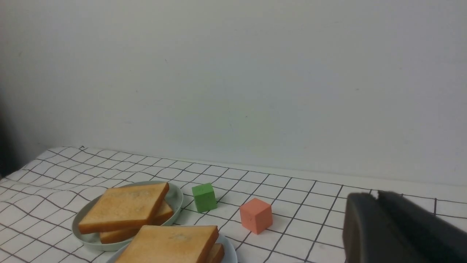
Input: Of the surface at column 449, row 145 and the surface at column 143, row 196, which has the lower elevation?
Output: surface at column 143, row 196
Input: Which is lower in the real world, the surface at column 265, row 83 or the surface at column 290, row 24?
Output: surface at column 265, row 83
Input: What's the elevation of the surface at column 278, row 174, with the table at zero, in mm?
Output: 0
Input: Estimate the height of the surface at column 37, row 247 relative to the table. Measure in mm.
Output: 0
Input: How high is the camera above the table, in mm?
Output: 332
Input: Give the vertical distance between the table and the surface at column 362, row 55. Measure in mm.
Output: 225
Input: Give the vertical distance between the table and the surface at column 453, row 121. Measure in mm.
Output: 117
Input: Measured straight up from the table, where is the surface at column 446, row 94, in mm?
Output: 161
